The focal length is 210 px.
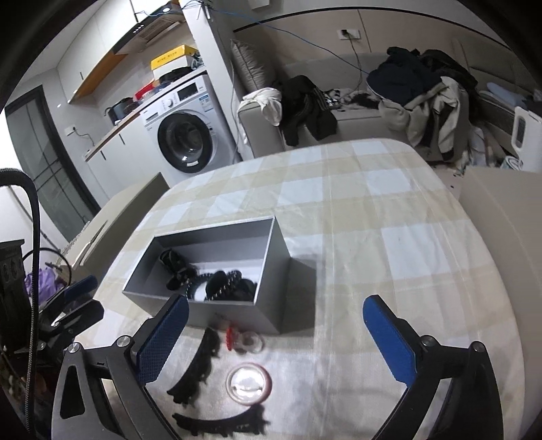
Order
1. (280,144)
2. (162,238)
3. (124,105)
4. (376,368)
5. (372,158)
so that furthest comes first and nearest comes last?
(124,105)
(280,144)
(372,158)
(162,238)
(376,368)

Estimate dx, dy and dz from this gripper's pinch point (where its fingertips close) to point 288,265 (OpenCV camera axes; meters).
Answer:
(0.012, -0.002, 0.105)

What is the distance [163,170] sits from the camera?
151.8 cm

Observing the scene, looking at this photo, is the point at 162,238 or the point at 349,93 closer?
the point at 162,238

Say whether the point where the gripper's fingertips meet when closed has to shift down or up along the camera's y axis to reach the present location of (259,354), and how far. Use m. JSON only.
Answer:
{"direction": "down", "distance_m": 0.075}

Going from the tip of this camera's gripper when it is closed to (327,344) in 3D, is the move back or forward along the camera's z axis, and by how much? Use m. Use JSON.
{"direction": "forward", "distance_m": 0.033}

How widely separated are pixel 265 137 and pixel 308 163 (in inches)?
28.56

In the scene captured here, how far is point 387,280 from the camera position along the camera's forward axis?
188 millimetres

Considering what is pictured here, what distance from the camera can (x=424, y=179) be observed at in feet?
0.91

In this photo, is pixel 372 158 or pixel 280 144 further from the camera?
pixel 280 144

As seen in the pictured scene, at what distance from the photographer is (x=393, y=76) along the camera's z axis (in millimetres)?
756

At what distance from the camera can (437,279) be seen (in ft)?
0.54

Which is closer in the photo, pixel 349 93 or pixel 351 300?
pixel 351 300

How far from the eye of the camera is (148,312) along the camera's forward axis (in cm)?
22.3

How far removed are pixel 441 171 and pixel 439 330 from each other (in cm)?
123.1

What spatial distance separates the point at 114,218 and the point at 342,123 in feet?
3.44

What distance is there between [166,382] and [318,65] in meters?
1.75

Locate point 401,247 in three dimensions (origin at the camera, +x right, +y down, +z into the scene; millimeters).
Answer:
(141, 15, 208)

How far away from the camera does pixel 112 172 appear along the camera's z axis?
5.209 feet

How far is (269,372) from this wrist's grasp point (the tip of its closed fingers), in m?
0.09

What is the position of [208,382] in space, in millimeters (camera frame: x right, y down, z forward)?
(-67, 144, 159)

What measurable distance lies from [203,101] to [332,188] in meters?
1.20

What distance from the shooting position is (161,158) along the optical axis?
144.3 cm

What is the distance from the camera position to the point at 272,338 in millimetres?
181

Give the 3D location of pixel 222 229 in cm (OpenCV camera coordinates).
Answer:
(-6.2, -0.6, 23.1)

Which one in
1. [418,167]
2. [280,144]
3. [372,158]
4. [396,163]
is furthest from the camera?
[280,144]

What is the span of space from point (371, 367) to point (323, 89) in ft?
5.22
